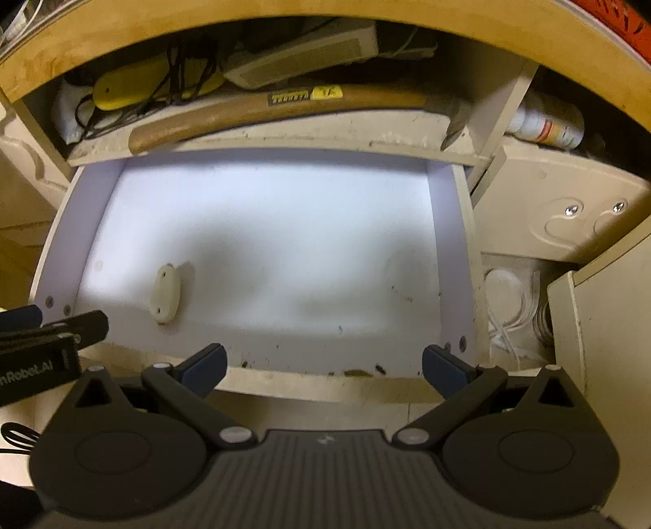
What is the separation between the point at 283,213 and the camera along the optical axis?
30.6cm

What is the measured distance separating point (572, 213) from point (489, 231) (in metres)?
0.103

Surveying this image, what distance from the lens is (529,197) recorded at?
9.01 inches

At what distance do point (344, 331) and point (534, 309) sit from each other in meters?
0.302

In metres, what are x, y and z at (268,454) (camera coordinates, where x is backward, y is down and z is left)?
(-0.049, 0.034, 0.010)

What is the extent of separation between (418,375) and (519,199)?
188 mm

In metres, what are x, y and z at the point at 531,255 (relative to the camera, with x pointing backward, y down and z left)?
(-0.323, -0.024, -0.267)

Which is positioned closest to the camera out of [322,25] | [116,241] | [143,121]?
[322,25]

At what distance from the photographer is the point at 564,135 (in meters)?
0.212

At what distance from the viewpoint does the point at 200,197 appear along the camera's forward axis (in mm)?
315

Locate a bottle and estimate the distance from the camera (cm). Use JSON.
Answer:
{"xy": [547, 123], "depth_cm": 20.6}

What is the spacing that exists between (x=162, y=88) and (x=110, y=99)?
0.063m

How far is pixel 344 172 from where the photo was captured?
12.83 inches

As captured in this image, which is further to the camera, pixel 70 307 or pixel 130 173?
pixel 130 173

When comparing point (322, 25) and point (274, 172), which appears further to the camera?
point (274, 172)

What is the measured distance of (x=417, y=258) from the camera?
28.8 cm

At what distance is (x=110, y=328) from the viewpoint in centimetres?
25.8

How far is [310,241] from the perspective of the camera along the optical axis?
0.965 feet
